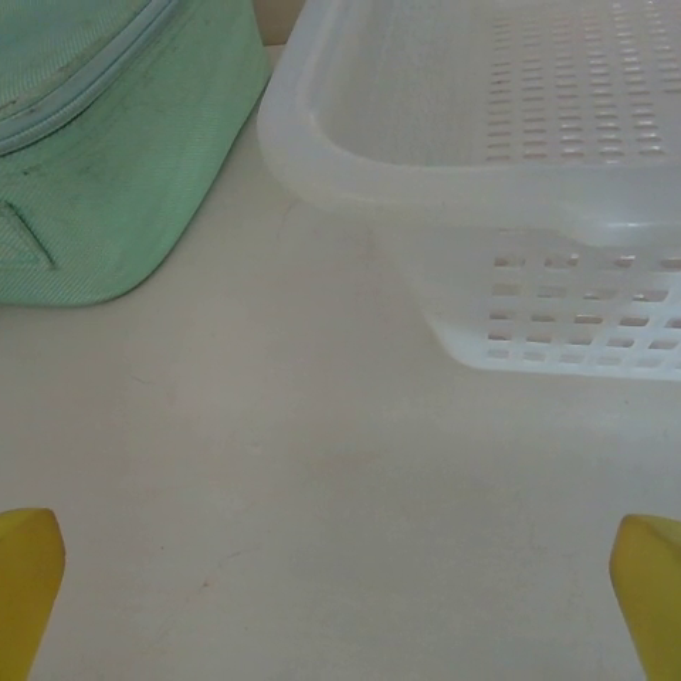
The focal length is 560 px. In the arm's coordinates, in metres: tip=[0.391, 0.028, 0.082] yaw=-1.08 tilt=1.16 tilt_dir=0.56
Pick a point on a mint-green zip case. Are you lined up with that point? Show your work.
Mint-green zip case: at (36, 142)
Spot straight below the gripper: (378, 632)
Offset right in the image: about -0.102 m
Offset up in the image: about 0.137 m
Image right, in the arm's axes = (cos(yaw), sin(yaw)) = (cos(-1.08), sin(-1.08)) = (0.471, -0.882)
Image up, in the arm's axes = (-sin(yaw), cos(yaw)) = (0.882, 0.471)
Move = offset right * image right + offset up * image up = -0.102 * (0.471, -0.882) + 0.137 * (0.882, 0.471) = (0.073, 0.154) m
Target = tip + move = (0.391, 0.028) + (0.073, 0.154) = (0.464, 0.182) m
Length of the move = sqrt(0.073^2 + 0.154^2) = 0.170 m
Lined up (within 0.02 m)? 0.170 >= 0.02, so no
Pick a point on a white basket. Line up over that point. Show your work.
White basket: at (559, 142)
Spot straight below the gripper: (378, 632)
Offset right in the image: about 0.092 m
Offset up in the image: about 0.196 m
Image right, in the arm's axes = (cos(yaw), sin(yaw)) = (cos(-1.08), sin(-1.08)) = (0.471, -0.882)
Image up, in the arm's axes = (-sin(yaw), cos(yaw)) = (0.882, 0.471)
Move = offset right * image right + offset up * image up = 0.092 * (0.471, -0.882) + 0.196 * (0.882, 0.471) = (0.216, 0.011) m
Target = tip + move = (0.391, 0.028) + (0.216, 0.011) = (0.607, 0.039) m
Length of the move = sqrt(0.216^2 + 0.011^2) = 0.216 m
Lined up before the move (within 0.02 m)? 0.216 >= 0.02, so no
